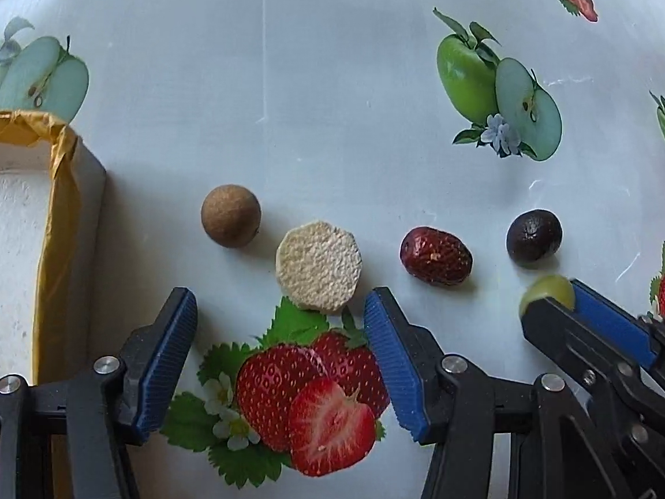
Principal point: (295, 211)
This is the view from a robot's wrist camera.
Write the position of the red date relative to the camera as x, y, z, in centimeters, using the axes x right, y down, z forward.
(5.6, 1.9, 11.9)
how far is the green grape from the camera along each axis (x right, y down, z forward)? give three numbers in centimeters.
(10.9, 3.7, 11.2)
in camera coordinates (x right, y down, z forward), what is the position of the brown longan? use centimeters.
(-1.6, 0.4, 11.5)
